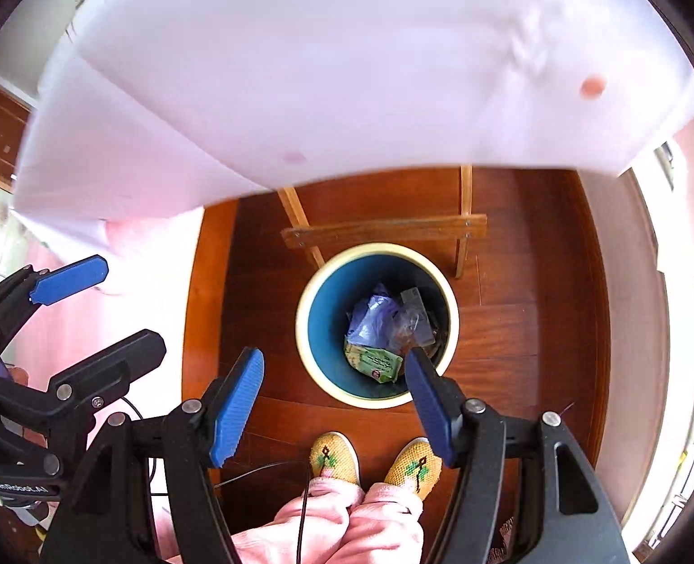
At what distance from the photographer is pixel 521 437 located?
6.3 centimetres

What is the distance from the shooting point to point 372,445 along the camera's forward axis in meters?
0.588

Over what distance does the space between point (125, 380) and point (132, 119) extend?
116 millimetres

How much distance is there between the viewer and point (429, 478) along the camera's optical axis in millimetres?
466

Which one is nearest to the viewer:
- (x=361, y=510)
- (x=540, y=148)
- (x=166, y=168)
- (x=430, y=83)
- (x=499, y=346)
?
(x=430, y=83)

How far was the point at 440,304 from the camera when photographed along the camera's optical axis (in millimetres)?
437

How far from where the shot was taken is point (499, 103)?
84mm

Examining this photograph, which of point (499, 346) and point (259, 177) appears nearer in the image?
point (259, 177)

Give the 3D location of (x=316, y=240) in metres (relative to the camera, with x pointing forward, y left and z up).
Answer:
(0.577, 0.063, 0.087)

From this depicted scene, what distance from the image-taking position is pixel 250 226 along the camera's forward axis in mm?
834

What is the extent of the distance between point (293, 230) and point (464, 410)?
0.537 meters

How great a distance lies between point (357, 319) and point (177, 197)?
1.237ft

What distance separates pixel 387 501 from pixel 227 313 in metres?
0.672

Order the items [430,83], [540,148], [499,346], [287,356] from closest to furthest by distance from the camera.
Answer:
1. [430,83]
2. [540,148]
3. [499,346]
4. [287,356]

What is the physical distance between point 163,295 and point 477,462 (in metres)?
0.502

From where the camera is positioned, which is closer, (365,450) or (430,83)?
(430,83)

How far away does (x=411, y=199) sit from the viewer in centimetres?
71.3

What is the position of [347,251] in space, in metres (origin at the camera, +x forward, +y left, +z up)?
(0.430, -0.001, 0.048)

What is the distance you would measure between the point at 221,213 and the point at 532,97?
0.641 metres

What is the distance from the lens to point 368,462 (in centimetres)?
57.9

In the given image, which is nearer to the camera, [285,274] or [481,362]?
[481,362]

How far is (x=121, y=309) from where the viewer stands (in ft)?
1.061

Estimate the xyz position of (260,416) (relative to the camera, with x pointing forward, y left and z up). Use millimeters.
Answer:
(688, 238, -379)
